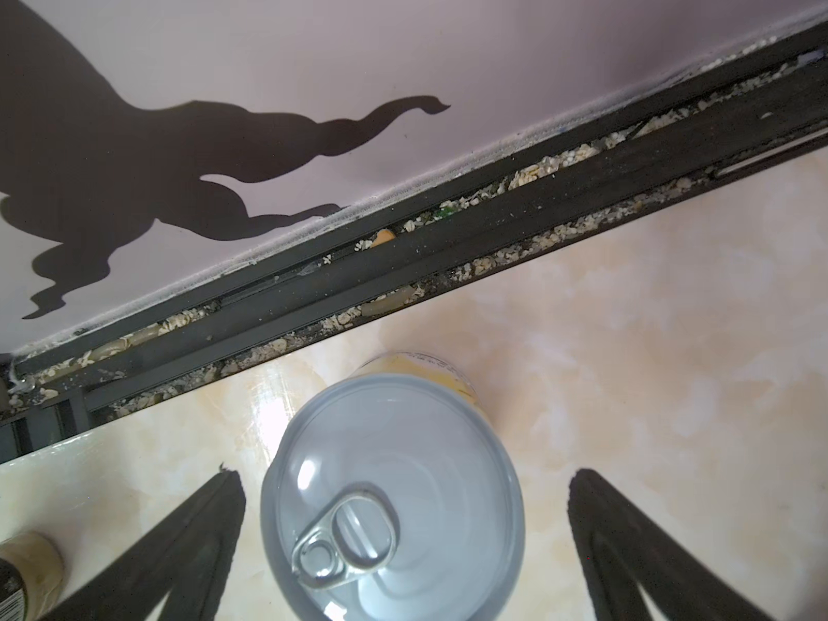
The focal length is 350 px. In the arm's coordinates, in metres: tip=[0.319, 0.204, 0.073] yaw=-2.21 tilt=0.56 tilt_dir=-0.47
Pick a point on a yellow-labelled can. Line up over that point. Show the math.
Yellow-labelled can: pixel (391, 500)
Spot straight below the gripper: (400, 487)
Gap right in the picture ≈ -0.003 m
Gap up in the picture ≈ -0.003 m
Picture right, in the arm's axes = (cos(yaw), sin(yaw)) = (cos(-2.21), sin(-2.21)) = (-0.597, -0.803)
Picture up, in the arm's axes = (-sin(yaw), cos(yaw)) = (0.803, -0.597)
Move = gap right · picture right + gap up · picture up = -0.003 · (-0.597, -0.803) + (-0.003) · (0.803, -0.597) = (-0.001, 0.004) m
Target = tip + move = (0.319, 0.204) + (-0.001, 0.004) = (0.318, 0.208) m
Distance to move = √((-0.001)² + 0.004²) = 0.004 m
Already lined up (within 0.02 m)? 0.004 < 0.02, so yes
